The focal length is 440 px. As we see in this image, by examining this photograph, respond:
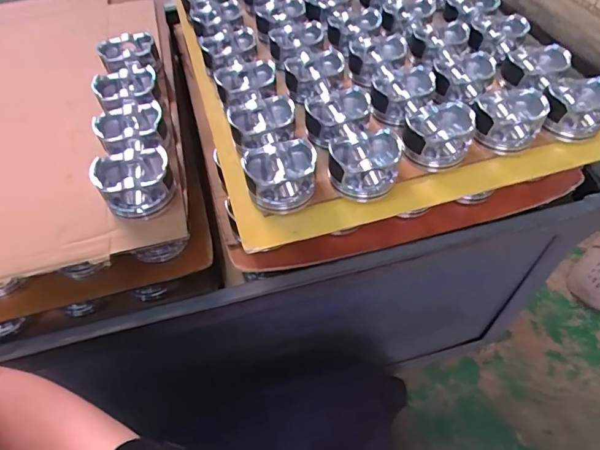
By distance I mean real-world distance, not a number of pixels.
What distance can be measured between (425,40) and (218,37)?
0.986 feet

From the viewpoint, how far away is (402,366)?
923mm

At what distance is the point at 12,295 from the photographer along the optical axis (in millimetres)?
504

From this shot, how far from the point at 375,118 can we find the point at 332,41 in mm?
199

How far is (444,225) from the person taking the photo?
1.888 feet

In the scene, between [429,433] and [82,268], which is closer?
[82,268]

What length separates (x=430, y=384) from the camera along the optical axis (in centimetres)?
109.8

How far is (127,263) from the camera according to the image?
1.748 feet

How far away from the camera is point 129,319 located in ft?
1.559

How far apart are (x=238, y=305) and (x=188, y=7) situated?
47.7 centimetres

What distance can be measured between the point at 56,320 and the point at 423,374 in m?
0.815

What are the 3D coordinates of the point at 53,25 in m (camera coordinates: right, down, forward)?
(-0.386, -0.312, 0.685)

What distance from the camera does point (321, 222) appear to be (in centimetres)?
48.4

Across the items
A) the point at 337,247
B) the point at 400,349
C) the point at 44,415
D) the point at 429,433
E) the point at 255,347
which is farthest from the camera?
the point at 429,433

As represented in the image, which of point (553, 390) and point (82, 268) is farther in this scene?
point (553, 390)

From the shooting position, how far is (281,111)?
1.840ft

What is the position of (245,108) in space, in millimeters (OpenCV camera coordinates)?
(-68, -145, 545)

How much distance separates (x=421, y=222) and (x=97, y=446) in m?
0.428

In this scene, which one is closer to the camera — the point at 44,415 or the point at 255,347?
the point at 44,415

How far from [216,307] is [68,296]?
17.8cm

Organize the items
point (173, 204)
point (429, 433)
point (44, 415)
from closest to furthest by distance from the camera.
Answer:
1. point (44, 415)
2. point (173, 204)
3. point (429, 433)

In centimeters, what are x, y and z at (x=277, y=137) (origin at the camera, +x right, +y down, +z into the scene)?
(-2.7, -10.8, 53.7)

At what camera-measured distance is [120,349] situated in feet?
1.635
